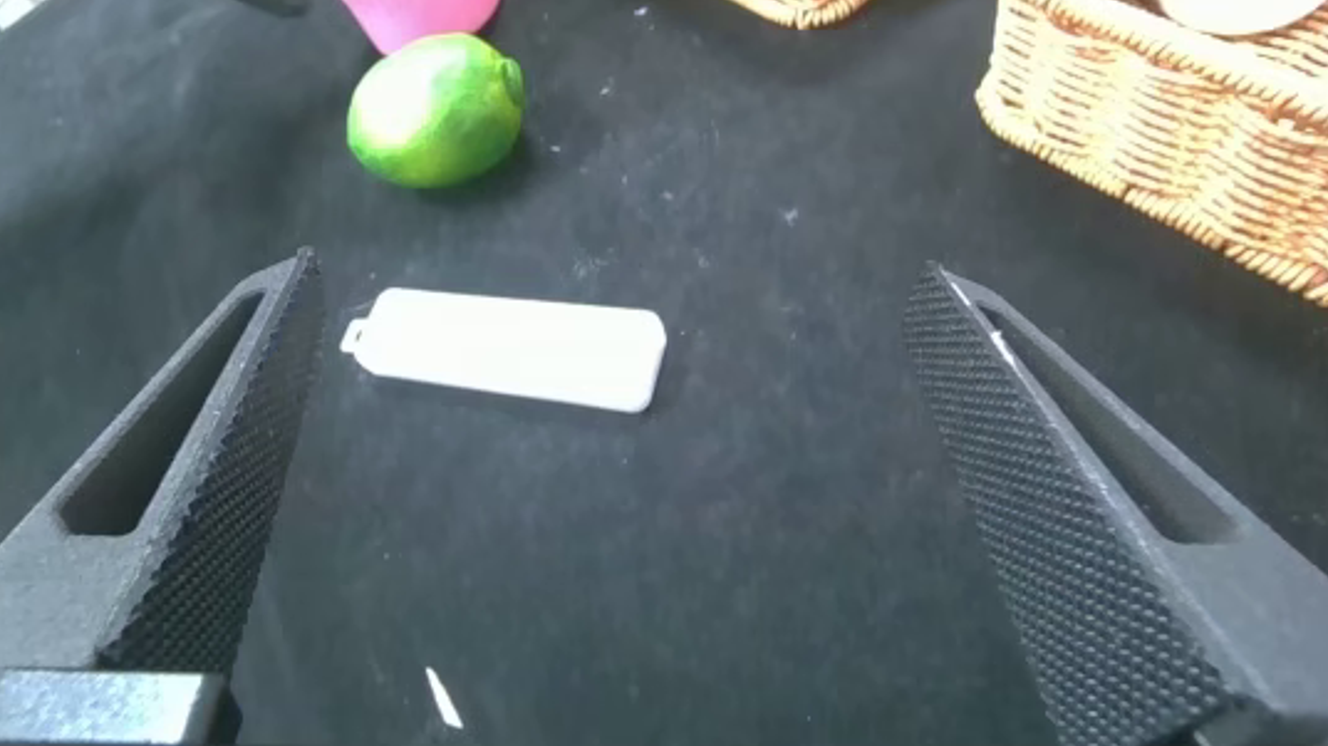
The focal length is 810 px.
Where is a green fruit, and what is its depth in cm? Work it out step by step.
Location: (437, 102)
Endpoints: (350, 111), (521, 111)
Apparent span = 521 − 350 = 171 px
Real span ≈ 7.5 cm
Depth = focal length × real span / apparent span = 810 × 7.5 / 171 = 35.5 cm
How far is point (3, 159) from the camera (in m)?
0.554
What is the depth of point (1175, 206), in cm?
24.9
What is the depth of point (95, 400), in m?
0.394
